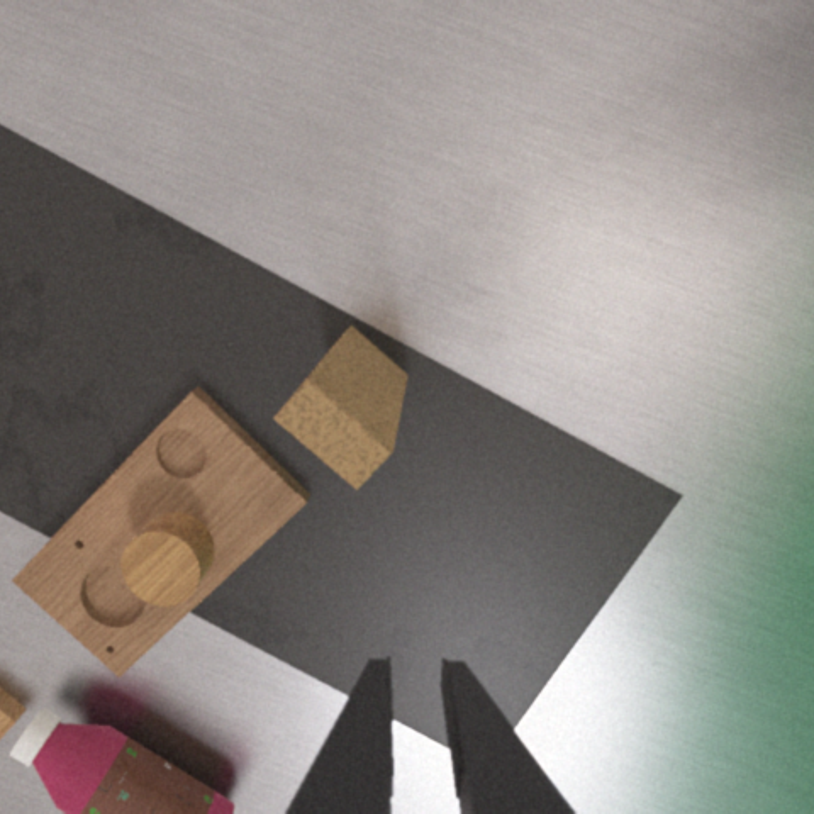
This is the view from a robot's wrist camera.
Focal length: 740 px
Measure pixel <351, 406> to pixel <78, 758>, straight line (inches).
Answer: Around 12 inches.
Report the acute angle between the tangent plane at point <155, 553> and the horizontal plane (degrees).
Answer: Around 0°.
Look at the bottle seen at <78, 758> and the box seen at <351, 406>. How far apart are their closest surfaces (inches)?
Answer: Around 10 inches.
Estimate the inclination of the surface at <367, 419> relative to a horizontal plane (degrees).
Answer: Around 89°.
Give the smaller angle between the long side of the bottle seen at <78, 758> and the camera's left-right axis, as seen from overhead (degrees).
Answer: Around 34°.
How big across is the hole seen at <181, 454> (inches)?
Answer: Around 1 inch.
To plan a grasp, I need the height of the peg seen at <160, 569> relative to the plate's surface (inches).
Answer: Around 1 inch.
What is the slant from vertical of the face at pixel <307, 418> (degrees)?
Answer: Around 90°.
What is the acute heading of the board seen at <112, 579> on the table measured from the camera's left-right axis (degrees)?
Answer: Around 44°.
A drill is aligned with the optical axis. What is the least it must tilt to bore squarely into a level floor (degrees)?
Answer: Around 14°.
